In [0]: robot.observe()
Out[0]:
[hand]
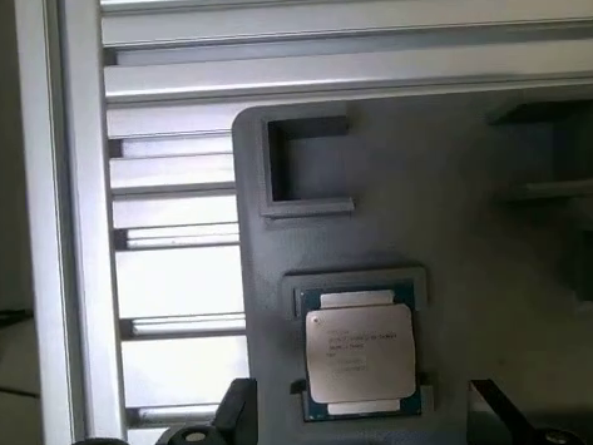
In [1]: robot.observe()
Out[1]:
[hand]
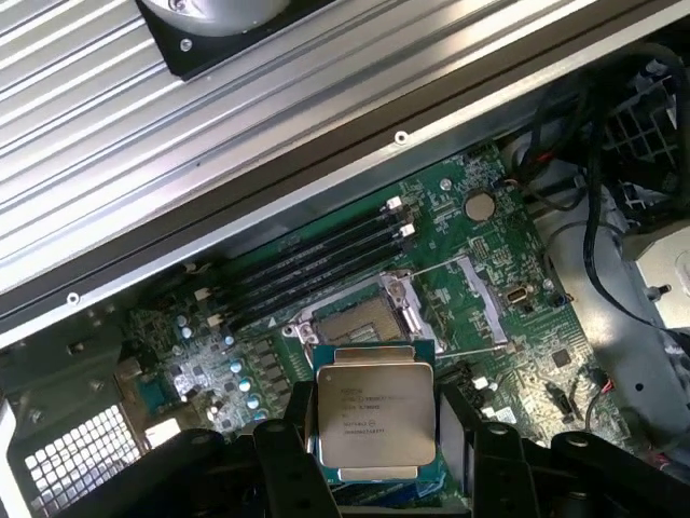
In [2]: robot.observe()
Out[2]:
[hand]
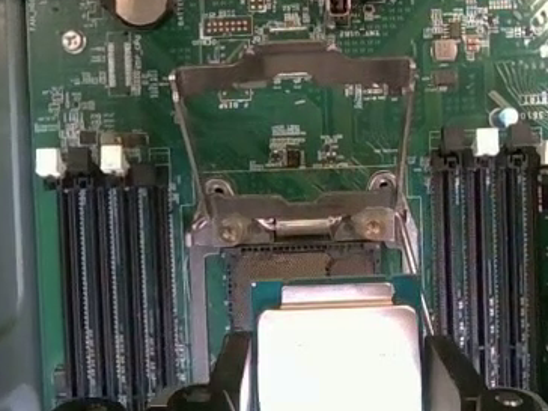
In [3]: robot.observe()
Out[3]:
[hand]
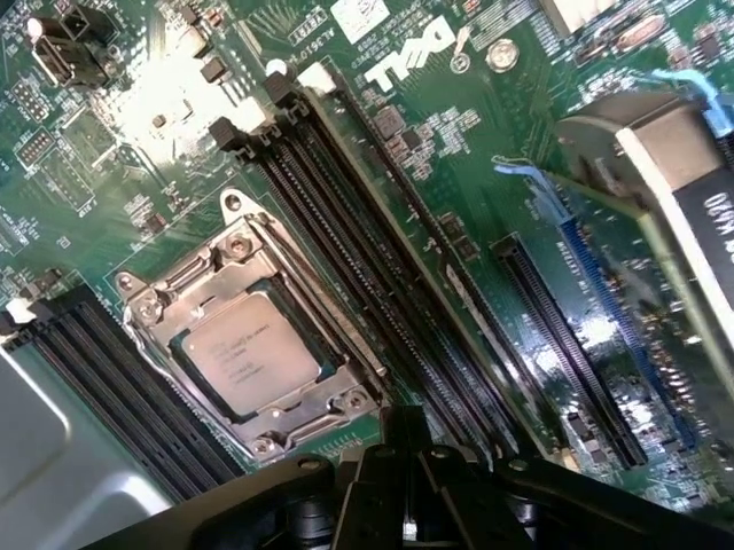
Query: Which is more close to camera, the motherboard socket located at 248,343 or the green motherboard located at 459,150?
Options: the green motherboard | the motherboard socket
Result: the green motherboard
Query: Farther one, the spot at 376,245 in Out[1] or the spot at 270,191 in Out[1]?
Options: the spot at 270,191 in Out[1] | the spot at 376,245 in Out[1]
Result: the spot at 376,245 in Out[1]
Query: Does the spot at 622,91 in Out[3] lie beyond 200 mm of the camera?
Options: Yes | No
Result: No
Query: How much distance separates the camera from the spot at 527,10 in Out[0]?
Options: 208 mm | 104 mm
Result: 208 mm
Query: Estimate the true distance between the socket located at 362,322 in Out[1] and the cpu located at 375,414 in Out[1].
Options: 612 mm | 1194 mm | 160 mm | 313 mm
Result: 160 mm
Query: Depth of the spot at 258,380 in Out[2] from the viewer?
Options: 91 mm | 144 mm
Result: 144 mm
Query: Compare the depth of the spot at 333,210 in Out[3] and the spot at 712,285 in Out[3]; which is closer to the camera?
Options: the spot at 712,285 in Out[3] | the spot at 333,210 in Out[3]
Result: the spot at 712,285 in Out[3]
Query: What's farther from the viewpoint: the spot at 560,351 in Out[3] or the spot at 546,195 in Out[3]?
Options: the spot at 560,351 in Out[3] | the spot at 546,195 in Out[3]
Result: the spot at 560,351 in Out[3]
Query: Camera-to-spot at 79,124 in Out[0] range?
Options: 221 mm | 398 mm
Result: 221 mm
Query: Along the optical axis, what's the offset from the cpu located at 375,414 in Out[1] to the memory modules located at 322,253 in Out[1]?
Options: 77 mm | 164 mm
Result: 164 mm
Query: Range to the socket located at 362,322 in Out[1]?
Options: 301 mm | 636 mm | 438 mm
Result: 301 mm
